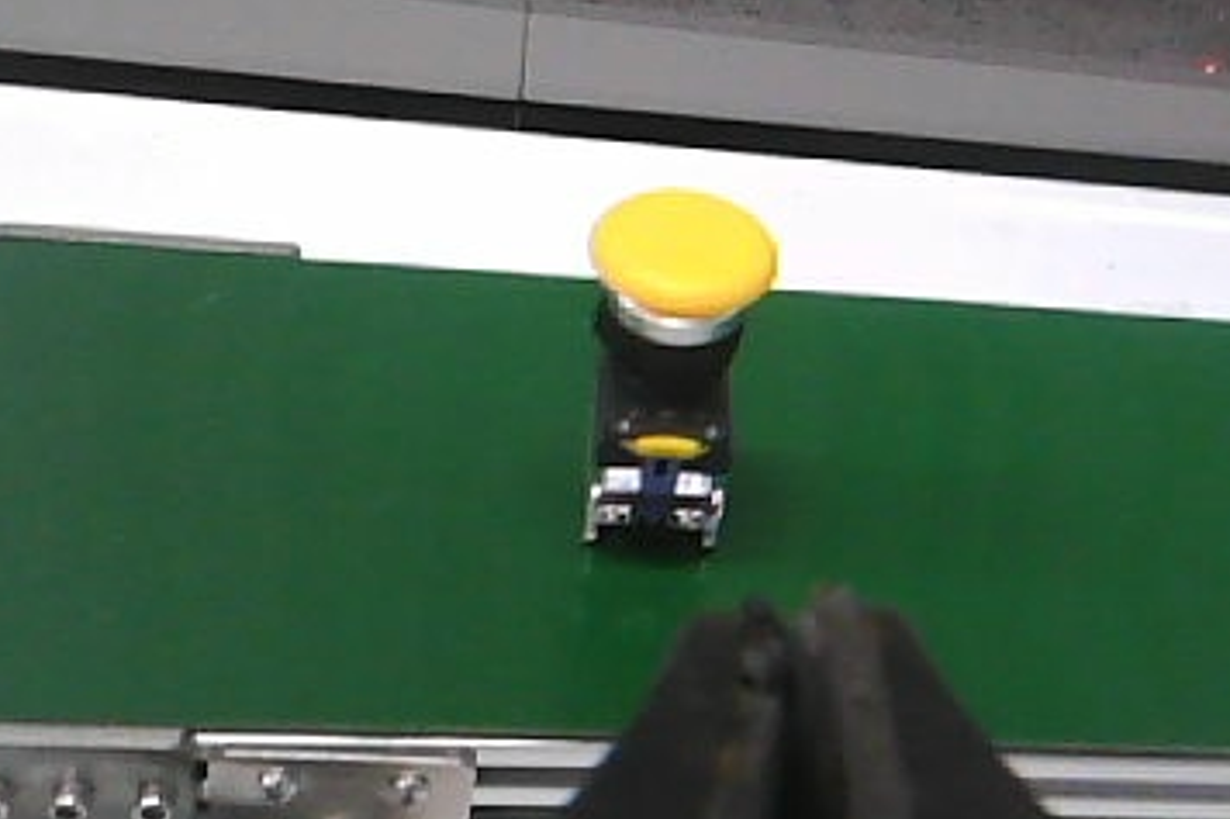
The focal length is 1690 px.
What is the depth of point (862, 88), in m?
0.629
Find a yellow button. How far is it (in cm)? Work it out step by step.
Location: (692, 253)
Opposite edges: (591, 248), (774, 260)
Size in pixels = √((774 - 591)² + (260 - 248)²) = 183 px
Real size ≈ 3.7 cm
Distance = focal length · real size / size in pixels = 1690 · 3.7 / 183 = 34.2 cm
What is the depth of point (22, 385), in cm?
38.4
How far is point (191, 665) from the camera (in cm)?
33.1
